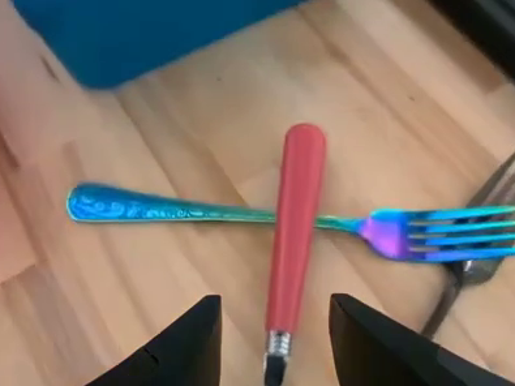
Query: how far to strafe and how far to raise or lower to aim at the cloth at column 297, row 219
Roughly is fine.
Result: I can't spot any cloth.
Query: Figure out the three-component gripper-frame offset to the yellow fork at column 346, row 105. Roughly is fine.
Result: I can't find the yellow fork in this picture.
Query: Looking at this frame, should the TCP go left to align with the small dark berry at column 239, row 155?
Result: I don't see a small dark berry.
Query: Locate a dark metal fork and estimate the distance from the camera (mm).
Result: column 498, row 183, 199 millimeters
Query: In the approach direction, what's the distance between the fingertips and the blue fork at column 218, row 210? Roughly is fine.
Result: That'd be 92 millimeters.
